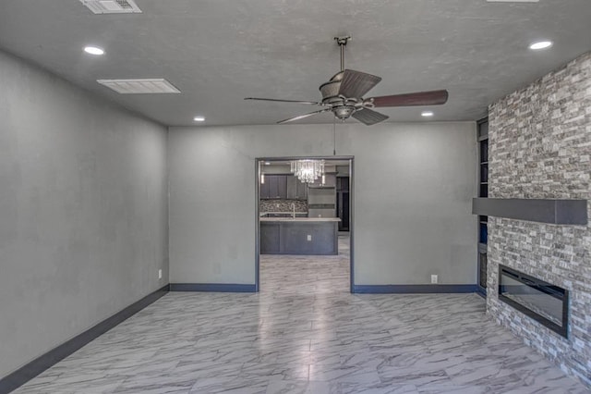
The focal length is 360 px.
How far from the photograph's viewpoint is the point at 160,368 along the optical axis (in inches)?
124

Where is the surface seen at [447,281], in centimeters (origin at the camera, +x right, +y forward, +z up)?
(229, 546, -128)

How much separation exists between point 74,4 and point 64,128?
1.67m

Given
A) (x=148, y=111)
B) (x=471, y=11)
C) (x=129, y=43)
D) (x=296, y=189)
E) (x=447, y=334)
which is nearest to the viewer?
(x=471, y=11)

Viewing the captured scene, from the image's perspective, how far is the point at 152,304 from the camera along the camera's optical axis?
5.02 m

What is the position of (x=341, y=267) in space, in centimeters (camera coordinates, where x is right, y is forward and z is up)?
(94, 747, -146)

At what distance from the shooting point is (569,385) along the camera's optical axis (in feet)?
9.36

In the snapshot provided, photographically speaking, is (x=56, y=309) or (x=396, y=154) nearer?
(x=56, y=309)

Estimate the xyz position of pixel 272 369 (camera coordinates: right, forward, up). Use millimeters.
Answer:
(-195, 3123, -1486)

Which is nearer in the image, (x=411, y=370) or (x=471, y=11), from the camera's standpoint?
(x=471, y=11)

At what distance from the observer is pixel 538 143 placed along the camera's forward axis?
340cm

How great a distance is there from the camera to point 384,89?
367cm

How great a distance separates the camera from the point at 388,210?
5516 mm

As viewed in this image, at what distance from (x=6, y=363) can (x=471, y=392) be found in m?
3.52

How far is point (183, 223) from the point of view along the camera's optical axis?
5715 millimetres

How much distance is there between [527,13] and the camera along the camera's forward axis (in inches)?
85.2

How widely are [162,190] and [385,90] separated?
359cm

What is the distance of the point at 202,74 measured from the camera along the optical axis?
325 cm

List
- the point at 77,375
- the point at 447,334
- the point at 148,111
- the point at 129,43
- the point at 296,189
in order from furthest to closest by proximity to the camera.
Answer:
the point at 296,189 → the point at 148,111 → the point at 447,334 → the point at 77,375 → the point at 129,43

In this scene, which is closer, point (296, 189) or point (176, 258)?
point (176, 258)

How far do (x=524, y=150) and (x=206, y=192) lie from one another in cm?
425

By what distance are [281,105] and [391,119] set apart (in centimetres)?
185

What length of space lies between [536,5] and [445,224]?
150 inches
